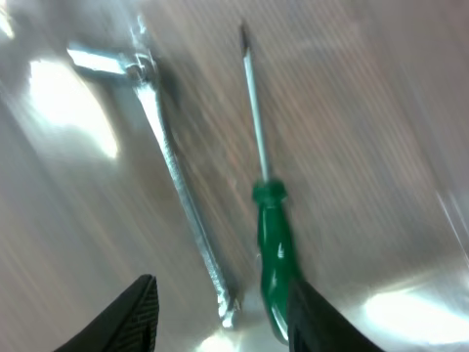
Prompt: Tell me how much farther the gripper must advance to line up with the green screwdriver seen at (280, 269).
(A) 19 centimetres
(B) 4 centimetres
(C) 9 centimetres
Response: (B)

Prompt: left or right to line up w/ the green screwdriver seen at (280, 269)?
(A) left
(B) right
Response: (B)

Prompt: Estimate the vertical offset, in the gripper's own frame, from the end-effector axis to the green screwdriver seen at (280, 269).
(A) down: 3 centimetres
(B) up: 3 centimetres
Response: (A)

